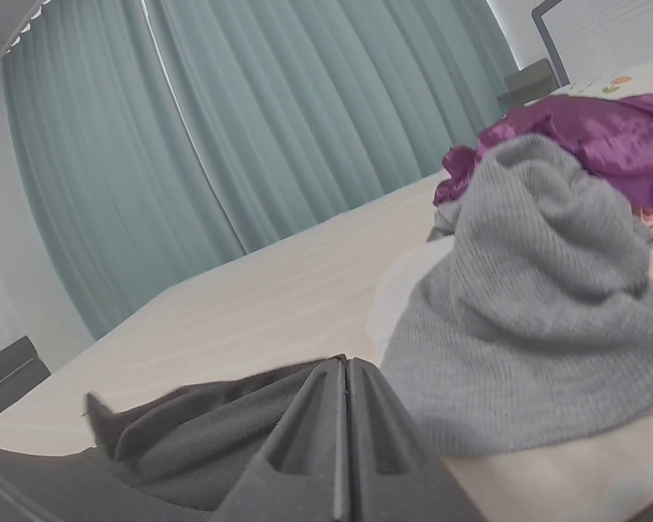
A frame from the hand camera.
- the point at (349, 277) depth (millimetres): 413
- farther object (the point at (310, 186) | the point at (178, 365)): point at (310, 186)
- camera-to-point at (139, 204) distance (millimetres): 1482
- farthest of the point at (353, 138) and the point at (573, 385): point at (353, 138)
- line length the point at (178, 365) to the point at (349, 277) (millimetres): 279
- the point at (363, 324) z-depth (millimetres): 279
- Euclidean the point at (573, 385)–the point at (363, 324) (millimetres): 198
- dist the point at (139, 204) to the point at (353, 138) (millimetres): 1289
